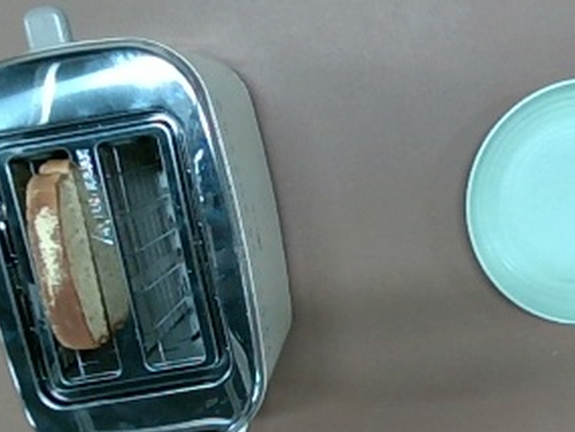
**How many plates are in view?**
There is one plate in view.

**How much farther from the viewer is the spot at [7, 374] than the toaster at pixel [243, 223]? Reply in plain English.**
It's 213 millimetres farther away.

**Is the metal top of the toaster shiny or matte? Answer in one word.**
Shiny

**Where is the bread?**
The bread is in the left slot of the toaster.

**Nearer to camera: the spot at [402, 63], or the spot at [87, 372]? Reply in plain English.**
That would be the spot at [87, 372].

